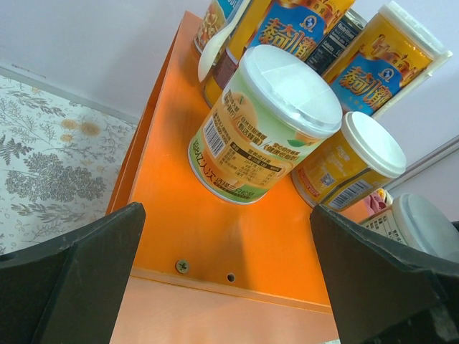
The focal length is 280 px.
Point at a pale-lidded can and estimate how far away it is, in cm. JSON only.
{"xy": [276, 111], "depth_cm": 14.8}
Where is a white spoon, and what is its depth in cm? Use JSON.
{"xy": [211, 50], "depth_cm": 23.9}
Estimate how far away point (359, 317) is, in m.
0.091
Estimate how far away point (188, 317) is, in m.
0.206
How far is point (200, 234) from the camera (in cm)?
17.6
